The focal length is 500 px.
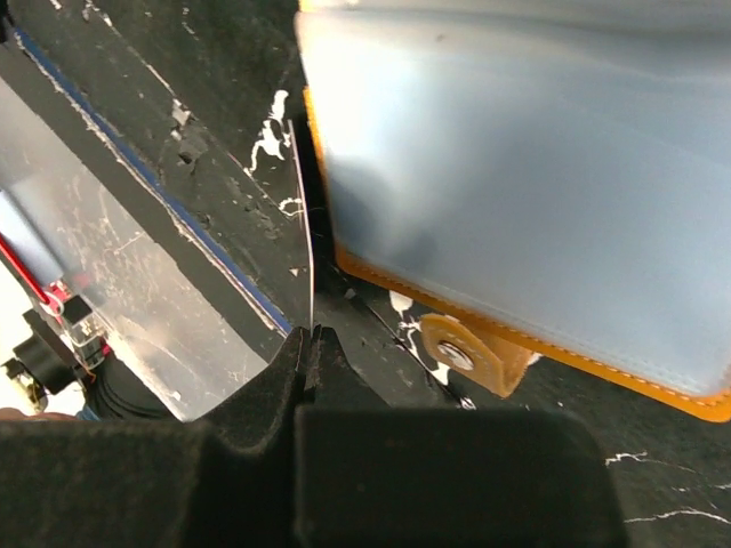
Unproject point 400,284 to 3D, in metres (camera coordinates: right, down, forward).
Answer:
(0.010, 0.003, 0.143)

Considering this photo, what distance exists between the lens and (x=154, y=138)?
20.4 cm

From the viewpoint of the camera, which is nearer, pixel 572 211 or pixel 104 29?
pixel 572 211

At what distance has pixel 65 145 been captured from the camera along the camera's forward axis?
27.5 cm

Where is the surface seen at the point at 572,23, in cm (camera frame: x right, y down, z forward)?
(3.3, -4.1, 8.2)

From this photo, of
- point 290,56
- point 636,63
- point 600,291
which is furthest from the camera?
point 290,56

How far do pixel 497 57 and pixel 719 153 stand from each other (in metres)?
0.038

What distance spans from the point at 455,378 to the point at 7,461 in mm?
149

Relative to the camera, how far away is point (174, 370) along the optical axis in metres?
0.473

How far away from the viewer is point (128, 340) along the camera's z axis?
0.548 m

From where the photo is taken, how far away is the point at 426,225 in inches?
4.83

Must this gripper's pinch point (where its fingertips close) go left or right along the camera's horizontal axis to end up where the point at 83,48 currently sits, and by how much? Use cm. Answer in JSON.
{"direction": "left", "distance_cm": 10.0}

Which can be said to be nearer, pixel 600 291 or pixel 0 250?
pixel 600 291

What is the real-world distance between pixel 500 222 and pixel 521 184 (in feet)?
0.035

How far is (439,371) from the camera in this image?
17.1 centimetres

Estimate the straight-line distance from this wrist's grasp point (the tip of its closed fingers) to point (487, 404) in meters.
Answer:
0.063

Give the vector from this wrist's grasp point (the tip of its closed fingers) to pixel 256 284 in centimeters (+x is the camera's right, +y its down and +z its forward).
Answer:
(-3.4, -1.4, 7.8)

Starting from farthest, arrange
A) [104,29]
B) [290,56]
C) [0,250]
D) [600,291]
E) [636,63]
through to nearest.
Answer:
[0,250]
[104,29]
[290,56]
[600,291]
[636,63]

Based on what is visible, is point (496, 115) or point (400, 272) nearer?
point (496, 115)

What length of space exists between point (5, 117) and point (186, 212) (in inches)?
8.41

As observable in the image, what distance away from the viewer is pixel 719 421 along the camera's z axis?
0.344ft

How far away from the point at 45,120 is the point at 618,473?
0.322 metres

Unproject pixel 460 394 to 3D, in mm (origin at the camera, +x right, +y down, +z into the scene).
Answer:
(32, 41, 171)

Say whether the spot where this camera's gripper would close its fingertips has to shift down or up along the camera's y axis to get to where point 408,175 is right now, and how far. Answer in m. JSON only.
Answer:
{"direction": "up", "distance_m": 0.042}

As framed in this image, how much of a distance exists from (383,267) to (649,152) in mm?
76

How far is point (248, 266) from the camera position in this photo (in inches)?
8.64

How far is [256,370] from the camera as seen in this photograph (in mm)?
298
